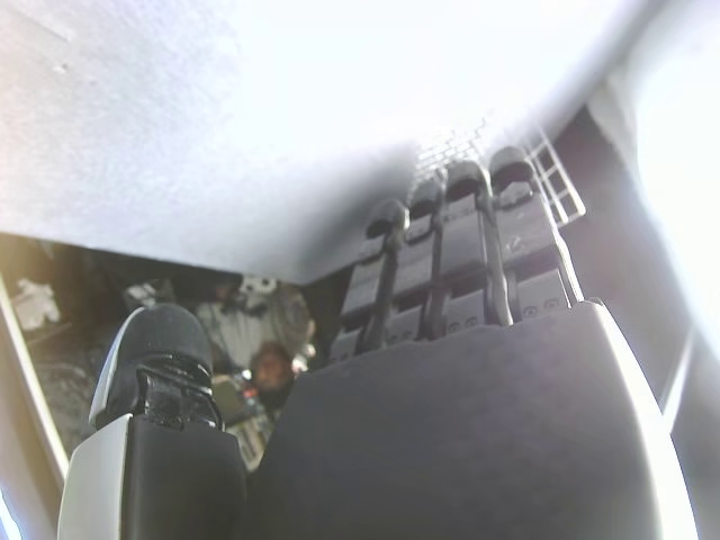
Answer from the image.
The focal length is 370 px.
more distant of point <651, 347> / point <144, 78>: Point <651, 347>.
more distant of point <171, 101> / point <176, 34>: Point <171, 101>.
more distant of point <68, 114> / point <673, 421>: Point <673, 421>.
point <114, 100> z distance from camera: 203 mm.
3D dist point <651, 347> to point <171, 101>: 723 mm.
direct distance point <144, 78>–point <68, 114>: 45 mm.
